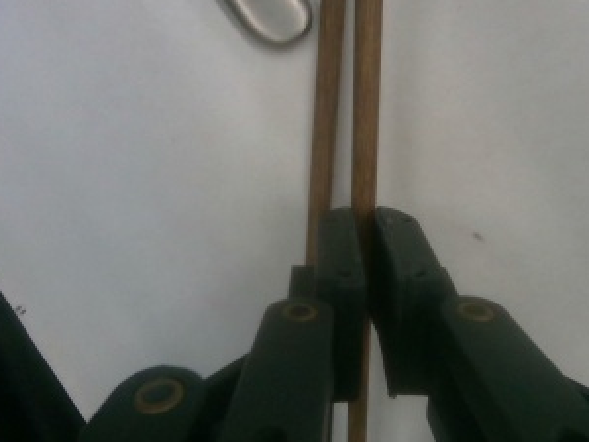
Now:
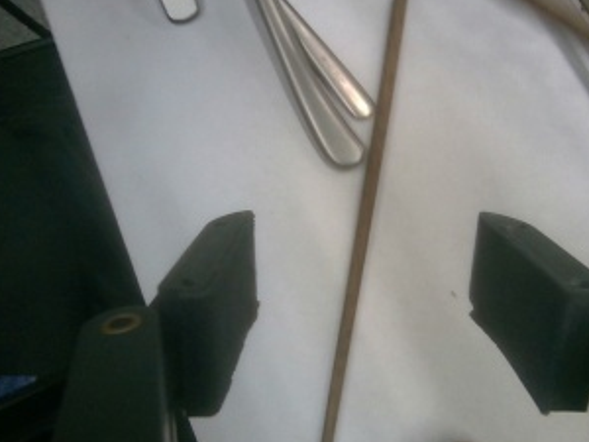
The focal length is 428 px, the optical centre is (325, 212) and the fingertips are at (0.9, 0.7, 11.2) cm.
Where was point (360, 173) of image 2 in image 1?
[310, 49]
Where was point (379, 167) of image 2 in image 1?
[341, 34]
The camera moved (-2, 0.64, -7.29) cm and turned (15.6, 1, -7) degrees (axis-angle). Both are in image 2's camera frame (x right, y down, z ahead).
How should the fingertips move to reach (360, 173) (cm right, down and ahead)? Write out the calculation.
In image 1: (310, 49)
Lens distortion: small
With the camera's turn undone = (310, 49) rotated by (-15.6, -1, 7) degrees = (316, 171)
Shift in x = 316 - 360 = -44 px
Pixels from centre = 316 - 325 = -9 px
Depth = (focal length * move right - pixels from centre * move ahead) / shift = (428 * (-2) - (-9) * (-7.29)) / (-44) = (-856 - 65.61) / (-44) = -921.61 / (-44) = 20.9 cm
Right of the camera = (x - centre x) * depth / focal length = (360 - 325) * 20.9 / 428 = 1.7 cm
Down from the camera = (y - centre y) * depth / focal length = (173 - 212) * 20.9 / 428 = -1.9 cm
From the fingertips = (right, down, depth) - fingertips = (1.7, -1.9, 20.9) - (0.9, 0.7, 11.2) = (0.8, -2.6, 9.7) cm
Between the fingers? no
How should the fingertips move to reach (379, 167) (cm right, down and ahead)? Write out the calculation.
In image 1: (341, 34)
Lens distortion: small
With the camera's turn undone = (341, 34) rotated by (-15.6, -1, 7) degrees = (346, 162)
Shift in x = 346 - 379 = -33 px
Pixels from centre = 346 - 325 = 21 px
Depth = (focal length * move right - pixels from centre * move ahead) / shift = (428 * (-2) - 21 * (-7.29)) / (-33) = (-856 - (-153.09)) / (-33) = -702.91 / (-33) = 21.3 cm
Right of the camera = (x - centre x) * depth / focal length = (379 - 325) * 21.3 / 428 = 2.7 cm
Down from the camera = (y - centre y) * depth / focal length = (167 - 212) * 21.3 / 428 = -2.2 cm
From the fingertips = (right, down, depth) - fingertips = (2.7, -2.2, 21.3) - (0.9, 0.7, 11.2) = (1.8, -2.9, 10.1) cm
Between the fingers? no
